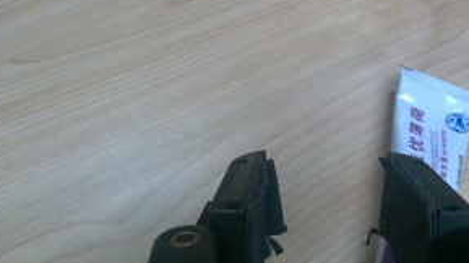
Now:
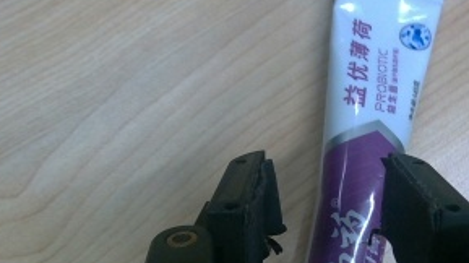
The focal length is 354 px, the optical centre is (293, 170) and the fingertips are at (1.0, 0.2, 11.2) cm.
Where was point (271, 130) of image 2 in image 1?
[341, 186]
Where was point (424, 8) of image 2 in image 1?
[463, 103]
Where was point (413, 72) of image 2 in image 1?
[457, 148]
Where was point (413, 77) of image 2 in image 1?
[458, 152]
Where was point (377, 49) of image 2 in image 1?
[429, 129]
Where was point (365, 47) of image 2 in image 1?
[420, 127]
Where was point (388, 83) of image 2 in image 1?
[440, 155]
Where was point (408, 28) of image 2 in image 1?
[452, 116]
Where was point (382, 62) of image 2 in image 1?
[433, 139]
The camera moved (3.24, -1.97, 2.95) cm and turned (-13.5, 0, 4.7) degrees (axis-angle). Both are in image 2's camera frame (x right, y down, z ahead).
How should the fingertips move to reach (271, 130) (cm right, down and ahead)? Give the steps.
In image 1: (341, 186)
Lens distortion: small
Corrected for the turn = (341, 186) rotated by (13.5, 0, -4.7) degrees = (340, 98)
Parallax in x = 340 - 271 = 69 px
Pixels from centre = 340 - 293 = 47 px
Depth = (focal length · move right - pixels from centre · move ahead) / parallax = (354 · 3.24 - 47 · 2.95) / 69 = (1146.96 - 138.65) / 69 = 1008.31 / 69 = 14.6 cm
Right of the camera = (x - centre x) · depth / focal length = (271 - 293) · 14.6 / 354 = -0.9 cm
Down from the camera = (y - centre y) · depth / focal length = (130 - 170) · 14.6 / 354 = -1.6 cm
From the fingertips = (right, down, depth) - fingertips = (-0.9, -1.6, 14.6) - (1.0, 0.2, 11.2) = (-1.9, -1.8, 3.4) cm
Between the fingers? no
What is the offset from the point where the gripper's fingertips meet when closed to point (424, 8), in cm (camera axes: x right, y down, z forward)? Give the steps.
In image 1: (463, 103)
Lens distortion: small
Corrected for the turn = (463, 103) rotated by (13.5, 0, -4.7) degrees = (467, -5)
Parallax in x = 467 - 424 = 43 px
Pixels from centre = 467 - 293 = 174 px
Depth = (focal length · move right - pixels from centre · move ahead) / parallax = (354 · 3.24 - 174 · 2.95) / 43 = (1146.96 - 513.3) / 43 = 633.66 / 43 = 14.7 cm
Right of the camera = (x - centre x) · depth / focal length = (424 - 293) · 14.7 / 354 = 5.4 cm
Down from the camera = (y - centre y) · depth / focal length = (8 - 170) · 14.7 / 354 = -6.7 cm
From the fingertips = (right, down, depth) - fingertips = (5.4, -6.7, 14.7) - (1.0, 0.2, 11.2) = (4.4, -6.9, 3.5) cm
Between the fingers? no
